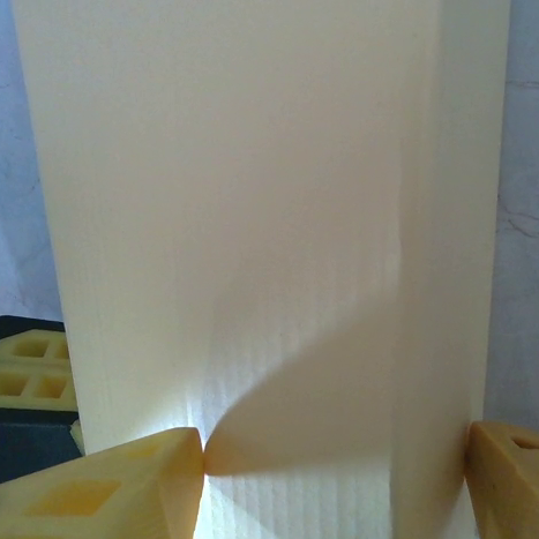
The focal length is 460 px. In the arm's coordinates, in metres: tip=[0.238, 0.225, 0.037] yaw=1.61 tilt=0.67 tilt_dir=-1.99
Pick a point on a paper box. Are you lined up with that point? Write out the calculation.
Paper box: at (262, 231)
Where the gripper would land, going straight down: (333, 449)
Error right in the picture ≈ -0.003 m
Error up in the picture ≈ 0.045 m
Picture right, in the arm's axes = (cos(yaw), sin(yaw)) = (cos(1.61), sin(1.61)) = (-0.039, 0.999)
Picture up, in the arm's axes = (-sin(yaw), cos(yaw)) = (-0.999, -0.039)
Move = error right × picture right + error up × picture up = -0.003 × (-0.039, 0.999) + 0.045 × (-0.999, -0.039) = (-0.045, -0.005) m
Goal = tip + move = (0.238, 0.225) + (-0.045, -0.005) = (0.193, 0.220) m
Length of the move = √((-0.045)² + (-0.005)²) = 0.045 m
Lined up (within 0.02 m)? 0.045 ≥ 0.02, so no
